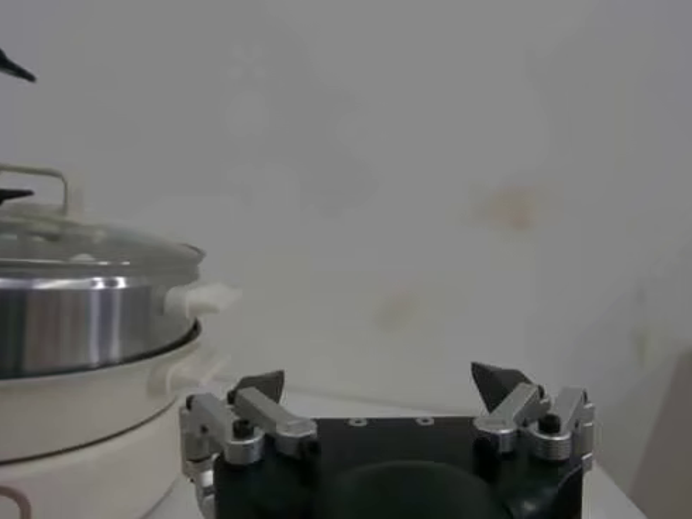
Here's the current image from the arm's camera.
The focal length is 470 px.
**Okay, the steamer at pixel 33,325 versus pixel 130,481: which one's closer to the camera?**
the steamer at pixel 33,325

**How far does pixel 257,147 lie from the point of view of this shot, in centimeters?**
71.7 cm

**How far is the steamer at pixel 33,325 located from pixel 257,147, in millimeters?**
480 mm

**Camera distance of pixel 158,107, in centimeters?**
72.4 cm

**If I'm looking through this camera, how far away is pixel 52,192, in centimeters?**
73.8 cm

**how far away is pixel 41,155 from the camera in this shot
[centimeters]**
73.5 cm

